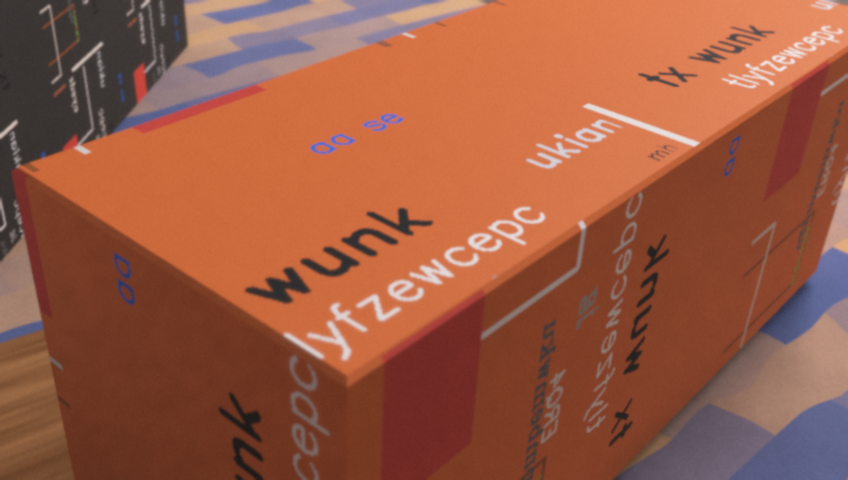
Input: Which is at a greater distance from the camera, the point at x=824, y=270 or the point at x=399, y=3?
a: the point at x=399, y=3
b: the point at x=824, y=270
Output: a: the point at x=399, y=3
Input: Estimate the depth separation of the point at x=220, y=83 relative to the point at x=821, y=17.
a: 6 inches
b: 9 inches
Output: a: 6 inches
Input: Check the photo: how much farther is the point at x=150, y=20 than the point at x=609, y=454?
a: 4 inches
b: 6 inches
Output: b: 6 inches
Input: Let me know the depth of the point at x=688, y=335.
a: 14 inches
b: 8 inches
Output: b: 8 inches
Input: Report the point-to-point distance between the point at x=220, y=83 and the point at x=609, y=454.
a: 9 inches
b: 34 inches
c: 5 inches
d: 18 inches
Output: a: 9 inches
